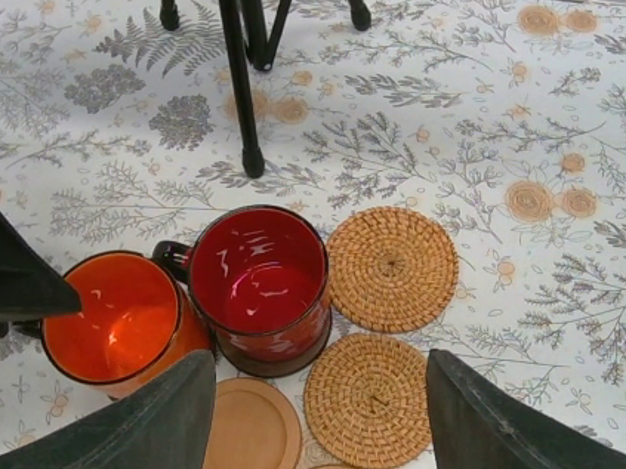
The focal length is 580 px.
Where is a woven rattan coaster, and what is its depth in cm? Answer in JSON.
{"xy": [364, 392], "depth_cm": 41.8}
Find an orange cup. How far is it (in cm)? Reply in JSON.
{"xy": [138, 326], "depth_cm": 43.4}
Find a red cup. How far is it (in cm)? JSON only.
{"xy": [253, 271], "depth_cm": 43.9}
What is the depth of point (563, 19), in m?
0.552
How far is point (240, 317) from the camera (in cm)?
43.4
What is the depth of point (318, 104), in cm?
52.6
